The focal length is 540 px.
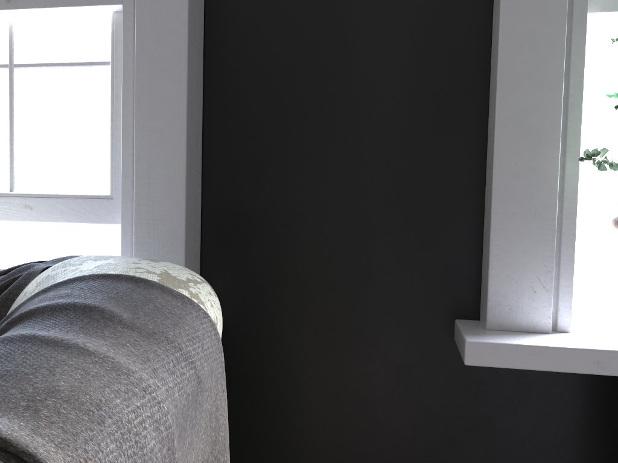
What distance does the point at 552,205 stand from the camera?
151 centimetres

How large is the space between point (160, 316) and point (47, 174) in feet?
4.63

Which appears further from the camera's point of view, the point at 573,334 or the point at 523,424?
the point at 523,424

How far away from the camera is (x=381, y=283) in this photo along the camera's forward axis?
1.74 m

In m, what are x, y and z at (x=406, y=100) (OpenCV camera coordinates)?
(0.31, -0.45, 1.70)

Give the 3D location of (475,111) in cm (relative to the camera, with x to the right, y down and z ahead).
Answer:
(52, -41, 167)

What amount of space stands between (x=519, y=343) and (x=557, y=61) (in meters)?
0.79

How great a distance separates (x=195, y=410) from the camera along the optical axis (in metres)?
0.72

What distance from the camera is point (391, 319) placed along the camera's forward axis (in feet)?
5.72

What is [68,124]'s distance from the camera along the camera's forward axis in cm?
188

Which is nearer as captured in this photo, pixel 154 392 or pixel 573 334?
pixel 154 392

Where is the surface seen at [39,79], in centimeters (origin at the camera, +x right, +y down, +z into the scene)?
(-95, -57, 189)

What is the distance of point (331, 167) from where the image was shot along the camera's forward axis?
5.75 ft

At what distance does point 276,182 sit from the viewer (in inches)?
70.5

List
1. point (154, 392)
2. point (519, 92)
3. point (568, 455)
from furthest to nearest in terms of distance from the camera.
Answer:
point (568, 455) → point (519, 92) → point (154, 392)

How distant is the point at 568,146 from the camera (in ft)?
4.99

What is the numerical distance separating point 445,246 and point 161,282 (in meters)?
1.07

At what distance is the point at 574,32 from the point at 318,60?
0.76 meters

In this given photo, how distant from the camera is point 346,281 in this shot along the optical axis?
1763 millimetres

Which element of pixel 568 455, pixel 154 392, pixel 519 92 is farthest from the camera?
pixel 568 455

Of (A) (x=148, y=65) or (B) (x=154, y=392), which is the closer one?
(B) (x=154, y=392)

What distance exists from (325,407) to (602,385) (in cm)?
86

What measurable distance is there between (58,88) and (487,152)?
1472mm
